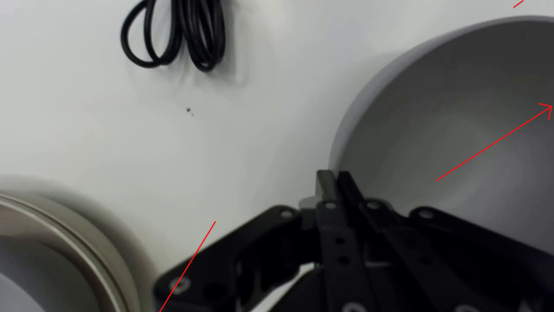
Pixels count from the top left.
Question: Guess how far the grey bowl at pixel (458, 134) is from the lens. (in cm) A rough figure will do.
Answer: about 24 cm

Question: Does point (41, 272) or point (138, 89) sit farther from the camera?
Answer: point (138, 89)

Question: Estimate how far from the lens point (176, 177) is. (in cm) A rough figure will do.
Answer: about 26 cm

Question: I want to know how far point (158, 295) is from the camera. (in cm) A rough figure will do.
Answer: about 8 cm

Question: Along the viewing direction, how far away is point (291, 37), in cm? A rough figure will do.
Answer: about 24 cm

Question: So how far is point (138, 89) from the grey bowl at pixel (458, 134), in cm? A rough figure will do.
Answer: about 25 cm

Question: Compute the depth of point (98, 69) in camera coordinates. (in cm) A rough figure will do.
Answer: about 25 cm

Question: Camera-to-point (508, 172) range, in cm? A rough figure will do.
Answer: about 24 cm

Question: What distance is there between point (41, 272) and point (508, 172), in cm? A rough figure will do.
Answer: about 33 cm

